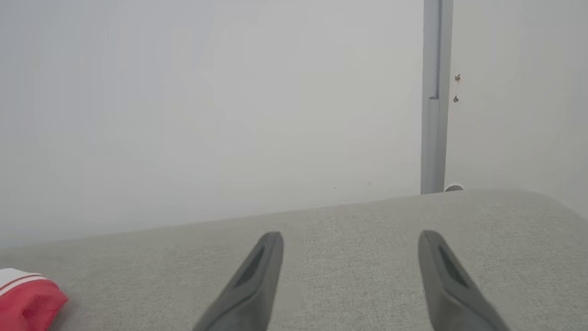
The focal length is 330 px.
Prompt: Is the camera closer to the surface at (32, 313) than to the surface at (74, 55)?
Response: Yes

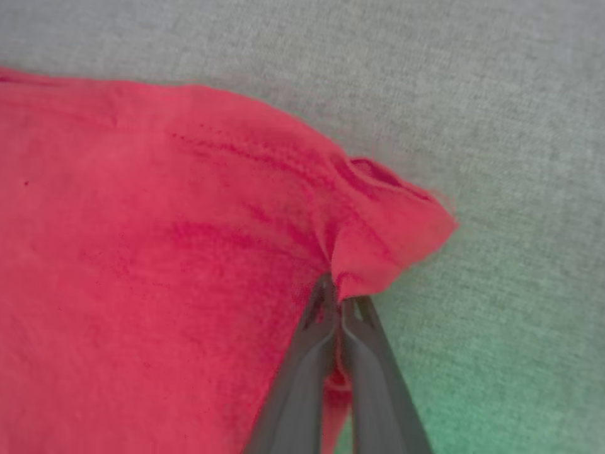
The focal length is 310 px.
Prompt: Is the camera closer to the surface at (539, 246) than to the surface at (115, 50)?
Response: Yes

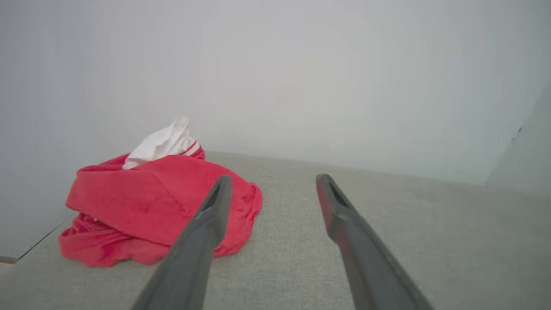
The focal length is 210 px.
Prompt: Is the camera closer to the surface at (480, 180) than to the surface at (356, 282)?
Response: No

